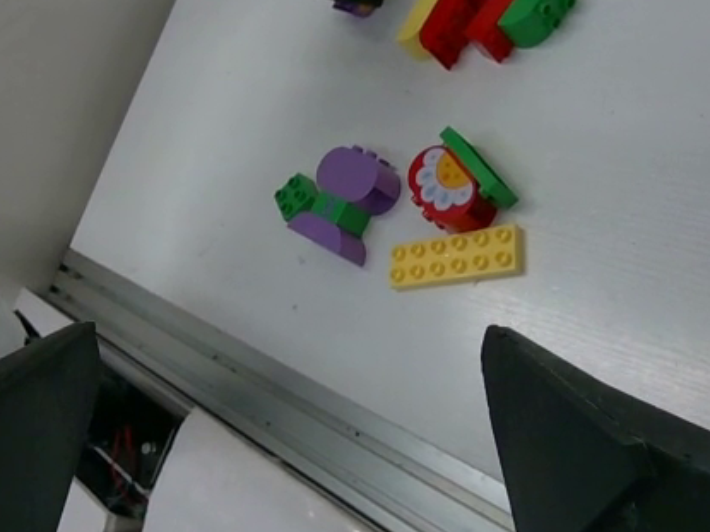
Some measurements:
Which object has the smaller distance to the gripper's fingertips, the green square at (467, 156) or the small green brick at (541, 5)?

the green square

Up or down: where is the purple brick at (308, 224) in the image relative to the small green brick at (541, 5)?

down

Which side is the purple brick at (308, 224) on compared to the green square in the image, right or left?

left

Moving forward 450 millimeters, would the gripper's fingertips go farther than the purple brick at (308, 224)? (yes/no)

yes

